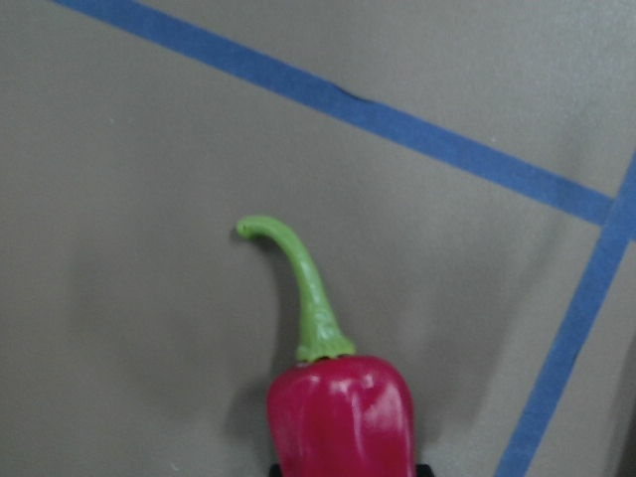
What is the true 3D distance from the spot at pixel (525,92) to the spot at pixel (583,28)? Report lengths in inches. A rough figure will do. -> 1 in
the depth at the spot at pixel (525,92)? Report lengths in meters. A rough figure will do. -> 0.15 m
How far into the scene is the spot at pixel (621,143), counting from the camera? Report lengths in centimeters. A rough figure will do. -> 15 cm
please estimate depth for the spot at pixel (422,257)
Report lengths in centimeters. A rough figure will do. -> 15 cm
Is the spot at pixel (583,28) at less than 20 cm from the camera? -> Yep
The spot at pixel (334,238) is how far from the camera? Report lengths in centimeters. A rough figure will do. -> 15 cm
